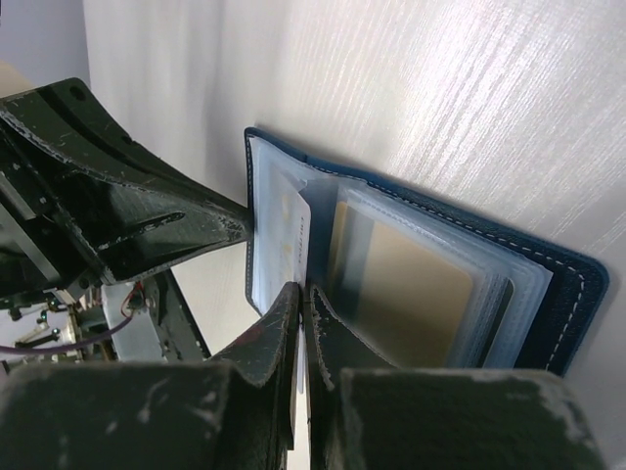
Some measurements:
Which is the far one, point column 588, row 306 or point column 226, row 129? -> point column 226, row 129
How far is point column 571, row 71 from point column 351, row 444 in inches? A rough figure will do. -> about 3 inches
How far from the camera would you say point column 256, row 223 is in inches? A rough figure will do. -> about 8 inches
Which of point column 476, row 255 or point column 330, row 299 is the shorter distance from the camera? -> point column 476, row 255
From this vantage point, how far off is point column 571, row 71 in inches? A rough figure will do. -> about 3 inches
